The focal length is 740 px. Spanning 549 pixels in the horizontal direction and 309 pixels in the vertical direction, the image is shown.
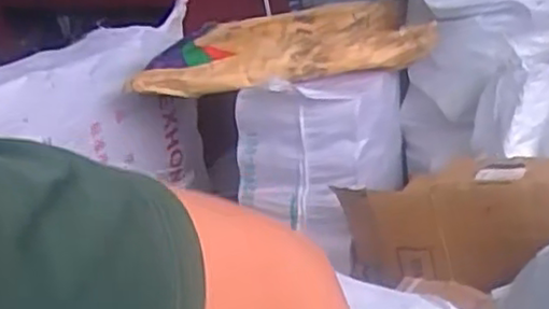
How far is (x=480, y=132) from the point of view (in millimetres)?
1510

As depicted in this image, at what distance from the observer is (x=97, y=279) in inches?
10.68

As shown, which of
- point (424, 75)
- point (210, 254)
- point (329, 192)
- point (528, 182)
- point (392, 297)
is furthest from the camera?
point (424, 75)

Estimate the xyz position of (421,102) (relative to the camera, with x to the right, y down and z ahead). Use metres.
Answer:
(0.341, -0.120, 1.685)

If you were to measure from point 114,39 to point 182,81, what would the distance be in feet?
1.427

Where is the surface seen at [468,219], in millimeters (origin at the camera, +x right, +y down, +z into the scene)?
(339, 112, 1268)

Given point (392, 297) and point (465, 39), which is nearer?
point (392, 297)

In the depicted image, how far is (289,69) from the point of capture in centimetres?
156.7

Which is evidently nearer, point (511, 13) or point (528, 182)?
point (528, 182)

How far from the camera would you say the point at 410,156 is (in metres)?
1.740

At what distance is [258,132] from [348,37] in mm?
279

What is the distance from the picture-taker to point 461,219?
1.276m

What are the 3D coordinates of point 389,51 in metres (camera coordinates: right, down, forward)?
(0.242, -0.218, 1.536)

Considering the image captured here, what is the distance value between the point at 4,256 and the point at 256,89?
1.232m

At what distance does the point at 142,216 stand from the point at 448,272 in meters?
1.137

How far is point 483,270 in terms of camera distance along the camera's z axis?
1320 mm

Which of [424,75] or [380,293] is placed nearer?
[380,293]

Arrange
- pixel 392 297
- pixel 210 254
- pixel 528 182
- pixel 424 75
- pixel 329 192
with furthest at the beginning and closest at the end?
pixel 424 75, pixel 329 192, pixel 528 182, pixel 392 297, pixel 210 254

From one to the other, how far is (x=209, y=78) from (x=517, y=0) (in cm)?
67.4

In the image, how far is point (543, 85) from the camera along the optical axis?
1.396 metres

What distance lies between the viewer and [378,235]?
1.382m

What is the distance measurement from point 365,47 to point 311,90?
0.160m

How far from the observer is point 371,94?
4.922 ft
